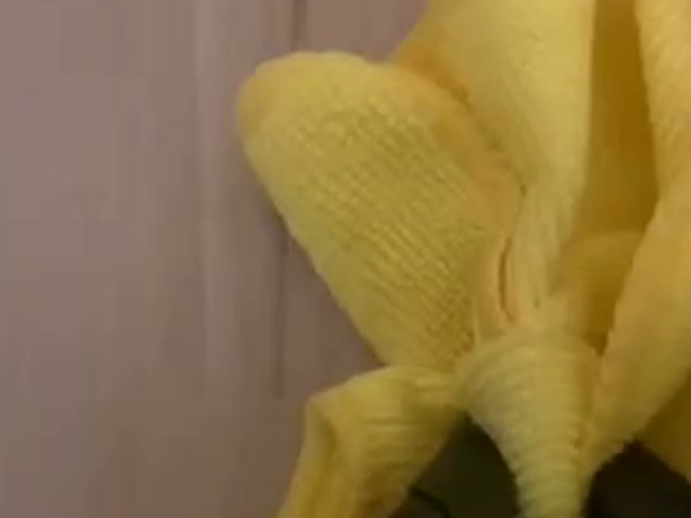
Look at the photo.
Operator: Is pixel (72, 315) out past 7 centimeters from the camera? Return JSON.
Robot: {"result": true}
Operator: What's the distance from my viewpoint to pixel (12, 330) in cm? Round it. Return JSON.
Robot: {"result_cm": 12}
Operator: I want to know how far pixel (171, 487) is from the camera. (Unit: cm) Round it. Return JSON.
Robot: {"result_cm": 11}
